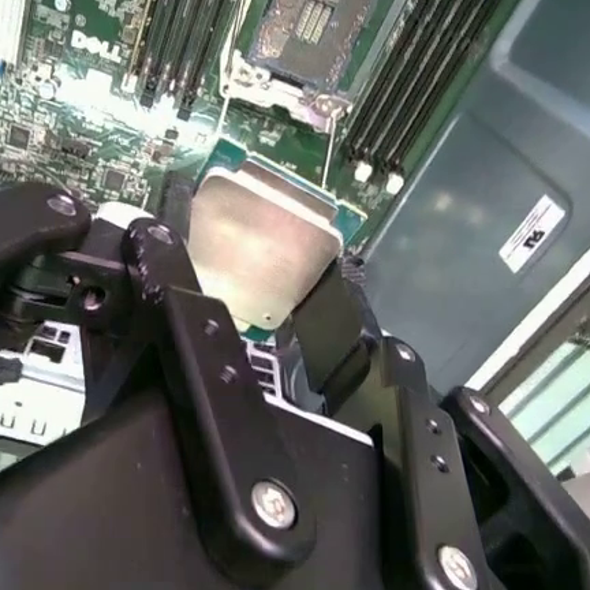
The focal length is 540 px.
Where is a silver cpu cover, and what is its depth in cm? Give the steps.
Location: (262, 242)
Edges: (195, 194), (312, 286)
Size in pixels = sqrt((312 - 195)^2 + (286 - 194)^2) = 149 px
Physical size: about 4.2 cm
Depth = focal length * physical size / size in pixels = 540 * 4.2 / 149 = 15.2 cm
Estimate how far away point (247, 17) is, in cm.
26.9
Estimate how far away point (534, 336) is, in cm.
19.3
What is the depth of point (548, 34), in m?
0.25
